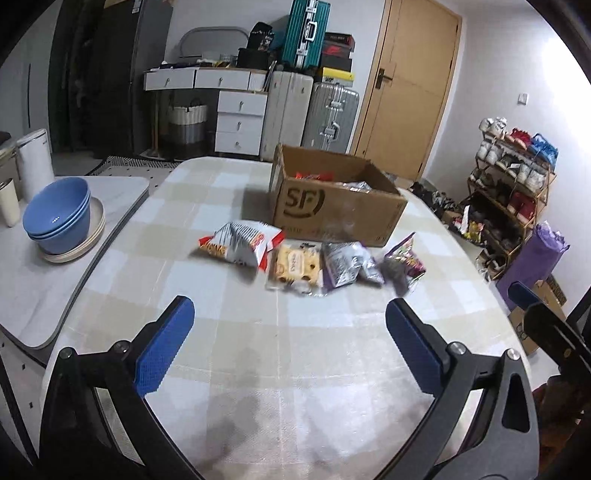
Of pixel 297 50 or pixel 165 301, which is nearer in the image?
pixel 165 301

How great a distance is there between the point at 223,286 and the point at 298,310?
3.73 inches

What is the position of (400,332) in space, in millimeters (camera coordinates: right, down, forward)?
(48, 42, 91)

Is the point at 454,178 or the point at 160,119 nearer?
the point at 160,119

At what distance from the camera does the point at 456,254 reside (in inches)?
17.24

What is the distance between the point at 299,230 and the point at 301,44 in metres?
1.615

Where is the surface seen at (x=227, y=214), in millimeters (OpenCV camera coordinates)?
(-118, -44, 387)

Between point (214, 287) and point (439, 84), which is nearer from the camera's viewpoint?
point (214, 287)

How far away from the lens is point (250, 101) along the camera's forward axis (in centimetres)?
142.7

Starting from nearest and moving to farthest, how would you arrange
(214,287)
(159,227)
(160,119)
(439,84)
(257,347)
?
1. (257,347)
2. (214,287)
3. (159,227)
4. (160,119)
5. (439,84)

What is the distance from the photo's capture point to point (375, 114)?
2041 mm

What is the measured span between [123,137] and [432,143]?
326.6cm

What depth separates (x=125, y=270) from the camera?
0.245 m

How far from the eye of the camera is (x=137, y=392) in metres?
0.043

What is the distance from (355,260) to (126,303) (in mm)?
297

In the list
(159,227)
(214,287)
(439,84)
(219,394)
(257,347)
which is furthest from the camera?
(439,84)

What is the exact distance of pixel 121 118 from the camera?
129.6 cm

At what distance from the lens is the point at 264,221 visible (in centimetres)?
39.1

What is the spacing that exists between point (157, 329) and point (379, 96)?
8.346ft

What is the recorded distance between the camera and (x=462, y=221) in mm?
1014

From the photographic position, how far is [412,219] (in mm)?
521

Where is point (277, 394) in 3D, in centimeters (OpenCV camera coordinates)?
(-1.6, 14.4, 18.0)

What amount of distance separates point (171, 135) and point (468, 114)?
293.7 centimetres
